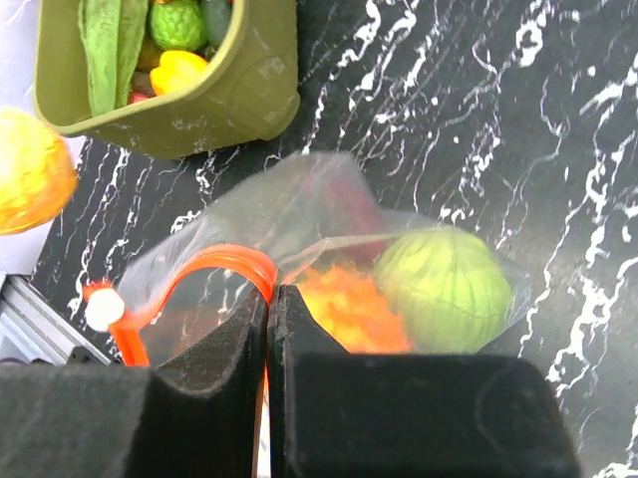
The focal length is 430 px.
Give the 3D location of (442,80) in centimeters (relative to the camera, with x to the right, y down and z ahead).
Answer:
(12.6, -16.4, 45.3)

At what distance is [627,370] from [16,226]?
43.7 centimetres

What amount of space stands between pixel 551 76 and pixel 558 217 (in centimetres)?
13.4

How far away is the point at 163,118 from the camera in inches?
16.18

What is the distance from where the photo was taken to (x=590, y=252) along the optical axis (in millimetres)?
380

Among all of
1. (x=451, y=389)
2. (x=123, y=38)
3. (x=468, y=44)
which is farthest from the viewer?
(x=123, y=38)

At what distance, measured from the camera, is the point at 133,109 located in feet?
1.276

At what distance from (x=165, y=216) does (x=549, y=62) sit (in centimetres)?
47.3

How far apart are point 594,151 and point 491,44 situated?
0.475 feet

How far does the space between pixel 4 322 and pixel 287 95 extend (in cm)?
61.5

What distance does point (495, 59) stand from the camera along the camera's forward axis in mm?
435

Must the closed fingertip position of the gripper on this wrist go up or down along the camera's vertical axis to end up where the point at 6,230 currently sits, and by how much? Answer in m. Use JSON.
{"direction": "up", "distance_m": 0.023}

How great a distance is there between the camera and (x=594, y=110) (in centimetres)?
39.5

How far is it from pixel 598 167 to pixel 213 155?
0.419 m

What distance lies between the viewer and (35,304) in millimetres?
664

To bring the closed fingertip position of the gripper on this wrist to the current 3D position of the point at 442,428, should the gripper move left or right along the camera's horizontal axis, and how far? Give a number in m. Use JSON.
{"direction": "right", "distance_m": 0.026}

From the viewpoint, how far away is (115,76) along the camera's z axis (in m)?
0.465

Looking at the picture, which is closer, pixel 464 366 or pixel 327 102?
pixel 464 366

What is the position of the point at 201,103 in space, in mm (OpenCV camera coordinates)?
(-108, -124, 391)

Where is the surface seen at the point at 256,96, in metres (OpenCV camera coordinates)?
(-0.063, -0.143, 0.432)

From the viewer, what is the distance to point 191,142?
1.598 feet

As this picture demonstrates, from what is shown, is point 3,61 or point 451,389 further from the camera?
point 3,61

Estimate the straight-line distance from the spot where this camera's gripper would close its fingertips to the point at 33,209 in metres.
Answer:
0.126

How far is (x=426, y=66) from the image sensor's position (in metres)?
0.462

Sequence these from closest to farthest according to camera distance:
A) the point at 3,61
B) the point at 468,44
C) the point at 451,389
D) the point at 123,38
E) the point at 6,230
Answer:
the point at 451,389, the point at 6,230, the point at 468,44, the point at 123,38, the point at 3,61

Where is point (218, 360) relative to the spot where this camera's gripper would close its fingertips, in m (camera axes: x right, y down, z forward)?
(-0.002, 0.005, -0.067)

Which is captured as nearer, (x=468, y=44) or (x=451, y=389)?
(x=451, y=389)
